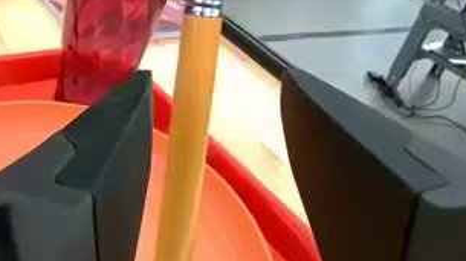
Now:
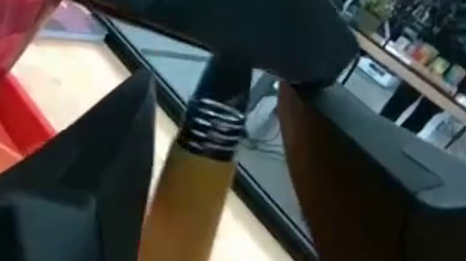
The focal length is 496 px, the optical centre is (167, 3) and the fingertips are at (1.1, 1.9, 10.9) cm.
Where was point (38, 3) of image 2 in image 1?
[146, 9]
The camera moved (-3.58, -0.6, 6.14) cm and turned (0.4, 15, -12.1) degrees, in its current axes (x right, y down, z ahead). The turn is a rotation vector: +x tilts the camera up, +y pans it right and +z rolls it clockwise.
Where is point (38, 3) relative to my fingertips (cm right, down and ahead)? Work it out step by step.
Same point in image 1: (146, 9)
Lens distortion: small
With the camera's turn undone = (146, 9) rotated by (-0.4, -15, 12.1) degrees = (11, -6)
Parallax in x = 11 - 38 = -27 px
Pixels from centre = 11 - 167 = -156 px
Depth = (focal length * move right - pixels from centre * move ahead) / parallax = (496 * (-3.58) - (-156) * 6.14) / (-27) = (-1775.68 - (-957.84)) / (-27) = -817.84 / (-27) = 30.3 cm
Right of the camera = (x - centre x) * depth / focal length = (38 - 167) * 30.3 / 496 = -7.9 cm
Down from the camera = (y - centre y) * depth / focal length = (3 - 3) * 30.3 / 496 = 0.0 cm
Offset = (right, down, depth) - fingertips = (-7.9, 0.0, 30.3) - (1.1, 1.9, 10.9) = (-9.0, -1.9, 19.4) cm
Between the fingers? no
